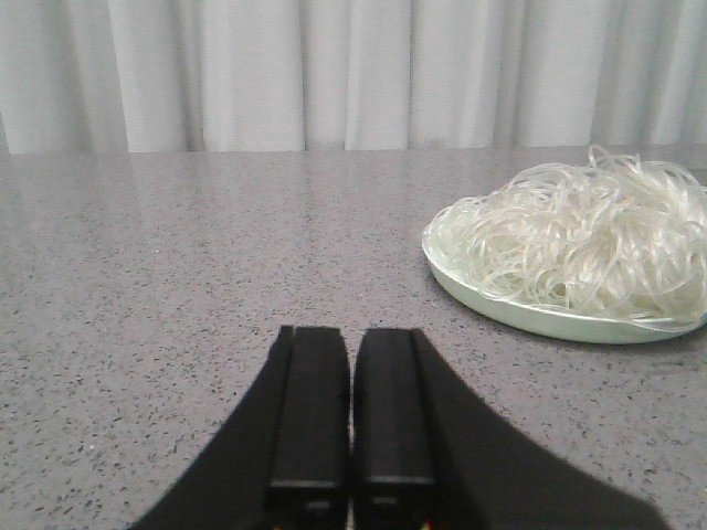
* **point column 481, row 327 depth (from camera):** 0.299 metres
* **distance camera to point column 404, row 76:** 0.681 metres
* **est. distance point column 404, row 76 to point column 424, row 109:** 0.056 metres
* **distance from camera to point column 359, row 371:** 0.103 metres
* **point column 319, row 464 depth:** 0.075 metres
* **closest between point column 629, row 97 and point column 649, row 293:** Point column 649, row 293
